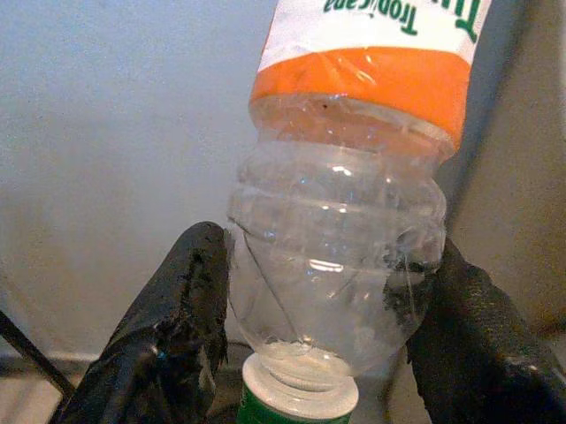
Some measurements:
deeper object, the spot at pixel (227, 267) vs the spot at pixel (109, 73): The spot at pixel (109, 73)
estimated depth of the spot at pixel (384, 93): 6.4 cm
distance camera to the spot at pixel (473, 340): 6.3 cm
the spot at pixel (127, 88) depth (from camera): 37.8 cm
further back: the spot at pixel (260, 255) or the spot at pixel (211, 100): The spot at pixel (211, 100)
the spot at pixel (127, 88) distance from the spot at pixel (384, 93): 37.9 cm
